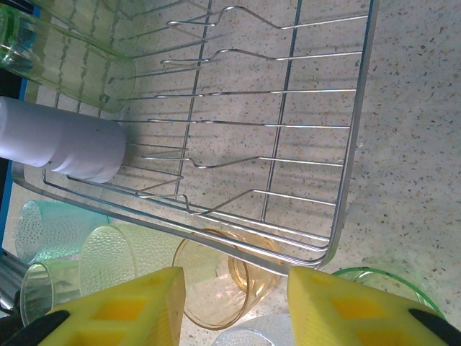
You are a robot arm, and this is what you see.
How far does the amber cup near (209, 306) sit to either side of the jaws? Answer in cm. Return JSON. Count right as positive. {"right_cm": -2.0}
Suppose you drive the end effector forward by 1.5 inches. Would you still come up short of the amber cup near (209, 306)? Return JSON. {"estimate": true}
